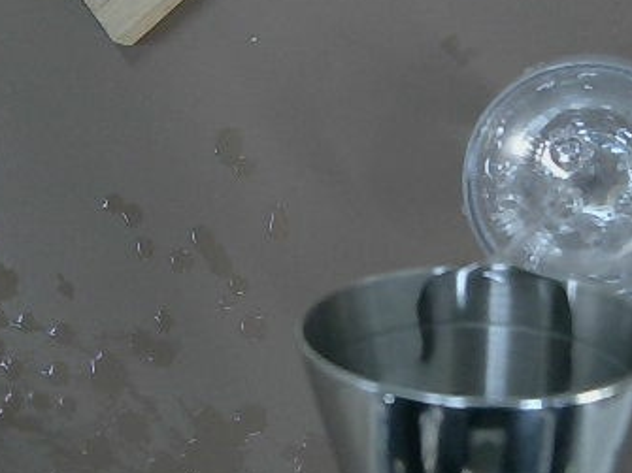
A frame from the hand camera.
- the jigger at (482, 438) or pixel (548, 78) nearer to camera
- the jigger at (482, 438)
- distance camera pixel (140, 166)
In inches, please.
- approx. 19.0 in
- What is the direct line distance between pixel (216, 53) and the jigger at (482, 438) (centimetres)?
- approx. 31.2 cm
